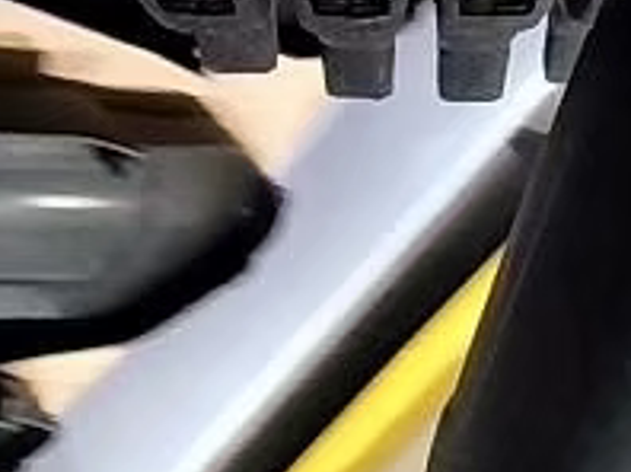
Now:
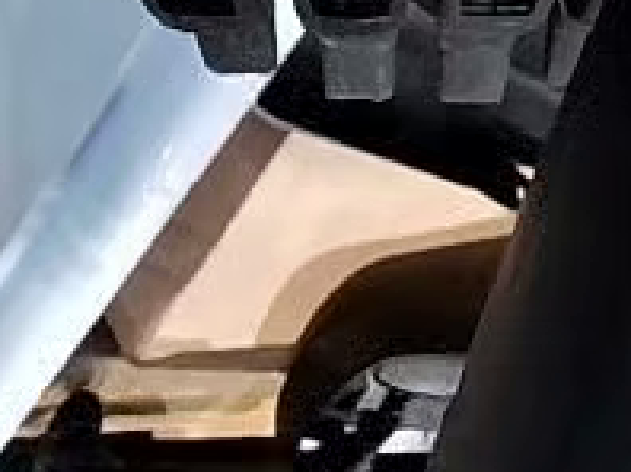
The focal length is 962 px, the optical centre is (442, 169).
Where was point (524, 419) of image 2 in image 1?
on the gripper
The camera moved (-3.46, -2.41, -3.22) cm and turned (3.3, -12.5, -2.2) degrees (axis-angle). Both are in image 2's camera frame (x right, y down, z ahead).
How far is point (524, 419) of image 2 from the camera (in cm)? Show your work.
In image 1: it moves with the camera, so can't triangulate
Depth by eye ≈ 6.8 cm
